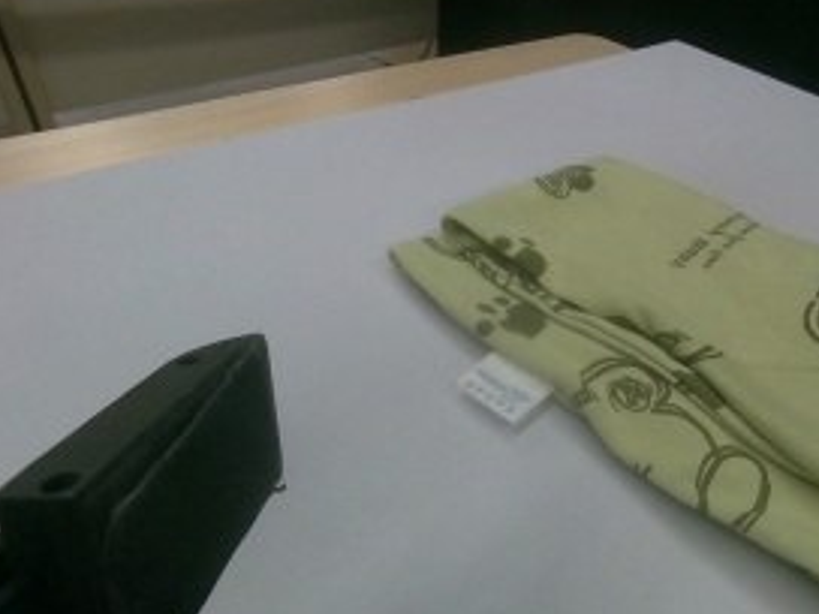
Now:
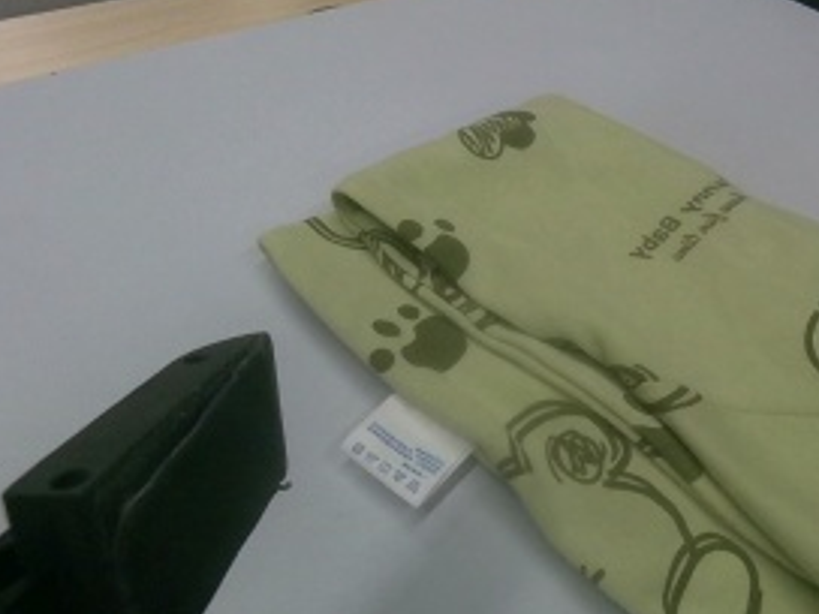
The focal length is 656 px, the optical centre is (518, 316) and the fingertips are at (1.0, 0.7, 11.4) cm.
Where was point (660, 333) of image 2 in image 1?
[692, 314]
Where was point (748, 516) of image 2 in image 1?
[760, 433]
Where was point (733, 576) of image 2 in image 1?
[747, 473]
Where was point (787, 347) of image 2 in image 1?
[790, 324]
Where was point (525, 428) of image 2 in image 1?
[592, 375]
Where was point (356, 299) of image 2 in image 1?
[463, 290]
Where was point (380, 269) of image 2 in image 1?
[479, 273]
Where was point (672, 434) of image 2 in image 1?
[702, 378]
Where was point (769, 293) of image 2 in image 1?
[776, 288]
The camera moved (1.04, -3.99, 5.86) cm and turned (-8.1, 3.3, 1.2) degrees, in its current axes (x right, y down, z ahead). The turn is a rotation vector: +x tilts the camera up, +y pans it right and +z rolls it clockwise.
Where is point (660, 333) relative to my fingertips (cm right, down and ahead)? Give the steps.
Match in image 1: (692, 314)
Lens distortion: small
With the camera's turn undone = (692, 314) rotated by (8.1, -3.3, -1.2) degrees = (653, 218)
Shift in y = 218 − 333 = -115 px
Pixels from centre = 218 − 316 = -98 px
Depth = (focal length × move down − pixels from centre × move ahead) / shift = (656 × (-3.99) − (-98) × 5.86) / (-115) = (-2617.44 − (-574.28)) / (-115) = -2043.16 / (-115) = 17.8 cm
Right of the camera = (x − centre x) × depth / focal length = (660 − 518) × 17.8 / 656 = 3.9 cm
Down from the camera = (y − centre y) × depth / focal length = (333 − 316) × 17.8 / 656 = 0.5 cm
From the fingertips = (right, down, depth) − fingertips = (3.9, 0.5, 17.8) − (1.0, 0.7, 11.4) = (2.9, -0.2, 6.4) cm
Between the fingers? no
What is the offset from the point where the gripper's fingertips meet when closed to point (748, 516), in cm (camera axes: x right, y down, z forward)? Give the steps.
Match in image 1: (760, 433)
Lens distortion: small
With the camera's turn undone = (760, 433) rotated by (8.1, -3.3, -1.2) degrees = (716, 333)
Shift in y = 333 − 516 = -183 px
Pixels from centre = 333 − 316 = 17 px
Depth = (focal length × move down − pixels from centre × move ahead) / shift = (656 × (-3.99) − 17 × 5.86) / (-183) = (-2617.44 − 99.62) / (-183) = -2717.06 / (-183) = 14.8 cm
Right of the camera = (x − centre x) × depth / focal length = (748 − 518) × 14.8 / 656 = 5.2 cm
Down from the camera = (y − centre y) × depth / focal length = (516 − 316) × 14.8 / 656 = 4.5 cm
From the fingertips = (right, down, depth) − fingertips = (5.2, 4.5, 14.8) − (1.0, 0.7, 11.4) = (4.2, 3.8, 3.4) cm
Between the fingers? no
